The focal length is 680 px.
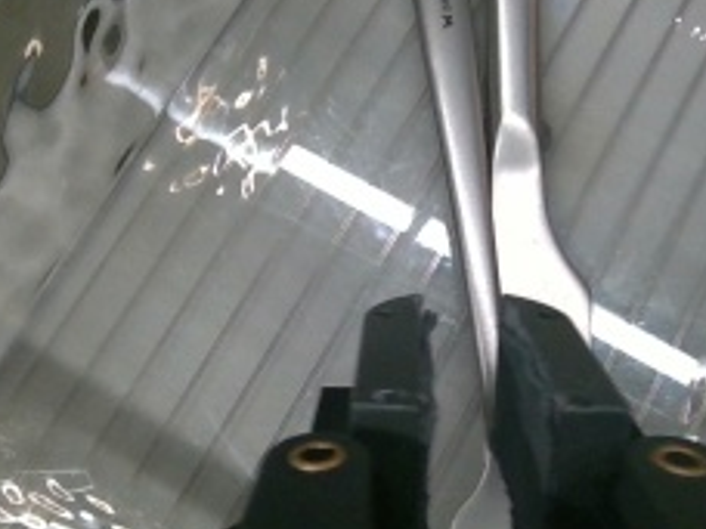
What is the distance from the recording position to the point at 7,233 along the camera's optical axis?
0.131 meters

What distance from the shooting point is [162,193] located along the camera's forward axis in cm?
15.0

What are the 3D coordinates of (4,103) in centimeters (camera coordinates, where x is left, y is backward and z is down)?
(5.7, -11.5, -2.6)

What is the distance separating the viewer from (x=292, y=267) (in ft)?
0.471

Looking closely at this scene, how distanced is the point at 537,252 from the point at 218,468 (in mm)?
78

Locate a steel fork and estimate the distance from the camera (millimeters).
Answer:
[518,239], 132 millimeters

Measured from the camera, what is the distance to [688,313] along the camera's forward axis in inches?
5.27

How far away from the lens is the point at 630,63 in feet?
0.490

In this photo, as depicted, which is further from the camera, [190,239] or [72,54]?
[190,239]

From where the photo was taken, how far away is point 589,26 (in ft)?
0.501

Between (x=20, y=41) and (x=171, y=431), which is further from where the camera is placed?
(x=171, y=431)

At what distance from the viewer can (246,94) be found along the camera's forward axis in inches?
6.06

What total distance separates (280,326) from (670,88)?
100 millimetres

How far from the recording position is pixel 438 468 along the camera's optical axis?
0.120m

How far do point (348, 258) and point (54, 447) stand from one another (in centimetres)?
7.2

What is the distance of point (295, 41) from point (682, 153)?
0.089 meters

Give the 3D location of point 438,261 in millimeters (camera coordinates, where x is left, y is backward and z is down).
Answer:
(-18, -141, -1)
